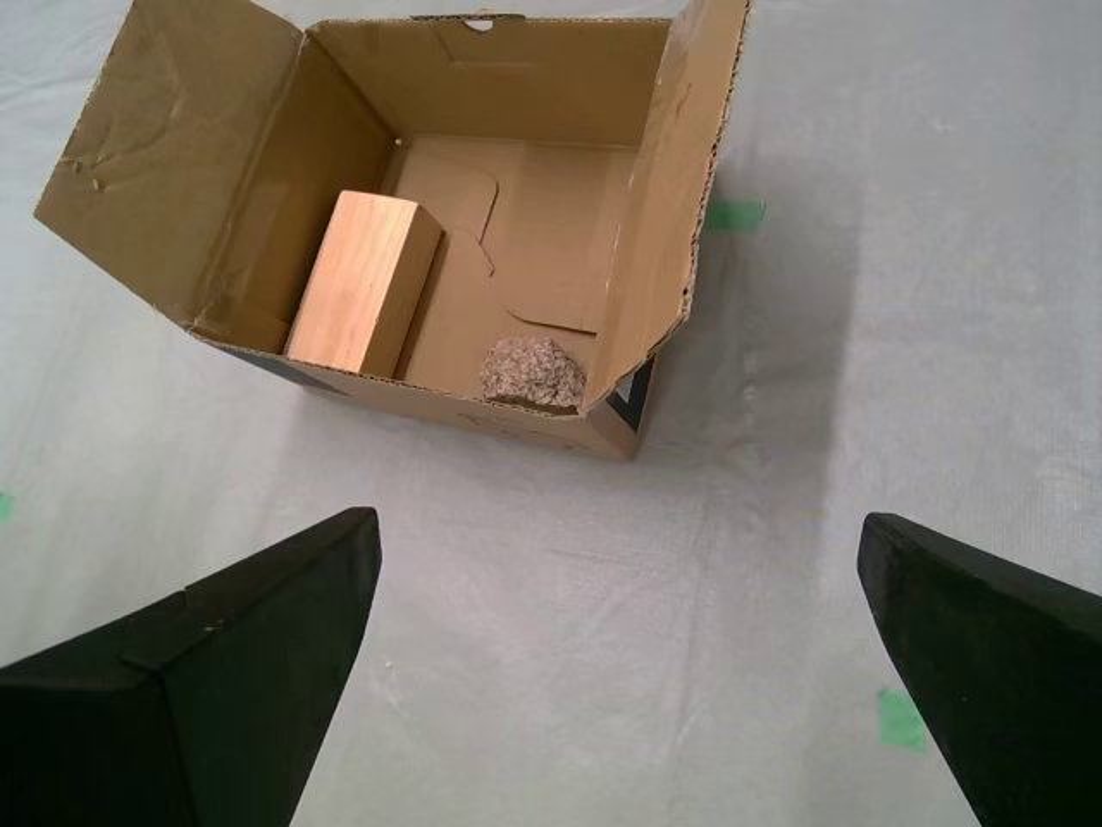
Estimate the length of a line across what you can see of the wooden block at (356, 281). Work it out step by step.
True span: about 5.8 cm
Opposite edges: (314, 266), (416, 302)
Apparent span = sqrt((416 - 314)^2 + (302 - 266)^2) = 108 px
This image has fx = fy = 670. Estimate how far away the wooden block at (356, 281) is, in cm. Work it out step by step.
Depth = focal length * true span / apparent span = 670 * 5.8 / 108 = 36.0 cm
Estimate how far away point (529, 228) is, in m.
0.373
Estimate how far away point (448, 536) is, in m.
0.342
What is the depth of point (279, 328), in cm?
36.8
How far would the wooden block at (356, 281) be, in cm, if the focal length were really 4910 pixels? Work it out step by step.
Depth = focal length * true span / apparent span = 4910 * 5.8 / 108 = 263.7 cm
